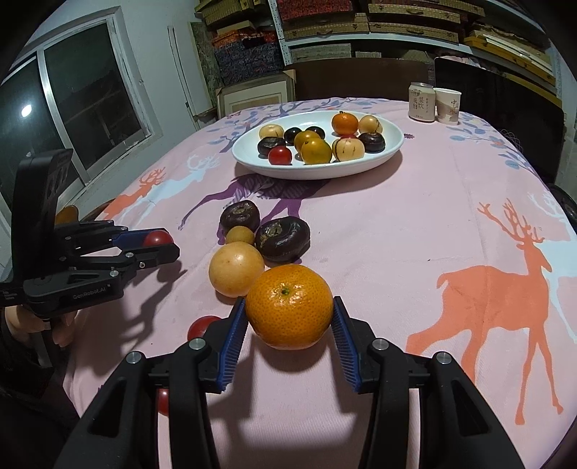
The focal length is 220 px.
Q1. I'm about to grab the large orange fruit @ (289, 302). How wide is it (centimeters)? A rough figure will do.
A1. 4 centimeters

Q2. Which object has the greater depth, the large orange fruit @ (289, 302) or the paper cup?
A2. The paper cup

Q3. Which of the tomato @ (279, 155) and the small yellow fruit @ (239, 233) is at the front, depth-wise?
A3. The small yellow fruit

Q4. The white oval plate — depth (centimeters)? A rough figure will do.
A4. 22 centimeters

